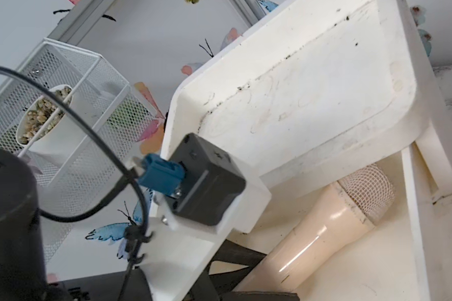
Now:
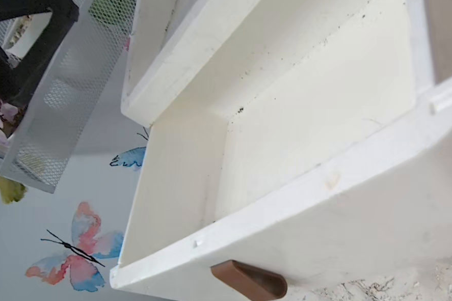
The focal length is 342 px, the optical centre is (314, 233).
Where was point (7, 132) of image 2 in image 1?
hidden
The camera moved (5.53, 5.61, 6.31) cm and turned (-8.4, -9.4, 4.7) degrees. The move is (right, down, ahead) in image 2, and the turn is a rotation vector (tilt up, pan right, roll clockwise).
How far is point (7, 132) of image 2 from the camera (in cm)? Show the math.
Match in image 1: hidden, so can't triangulate
Estimated depth ≈ 37.8 cm
